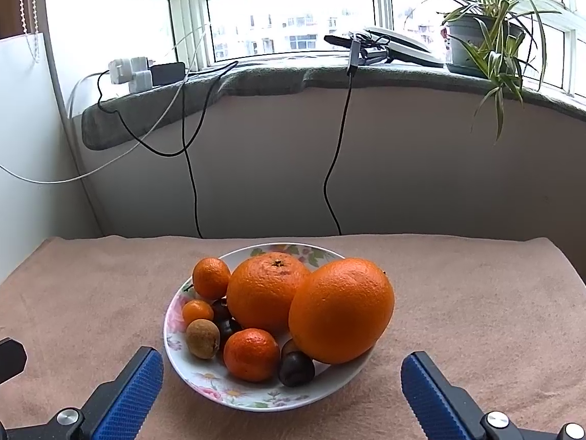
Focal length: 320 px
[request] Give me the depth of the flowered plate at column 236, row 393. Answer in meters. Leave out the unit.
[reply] 0.204
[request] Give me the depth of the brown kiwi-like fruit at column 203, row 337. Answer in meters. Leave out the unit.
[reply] 0.227
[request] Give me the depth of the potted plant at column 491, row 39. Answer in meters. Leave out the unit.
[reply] 0.259
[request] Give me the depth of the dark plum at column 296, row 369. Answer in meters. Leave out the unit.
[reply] 0.206
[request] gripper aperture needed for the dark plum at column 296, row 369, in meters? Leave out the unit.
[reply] 0.025
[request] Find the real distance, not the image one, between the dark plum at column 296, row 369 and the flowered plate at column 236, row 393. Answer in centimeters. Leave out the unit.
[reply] 4.5
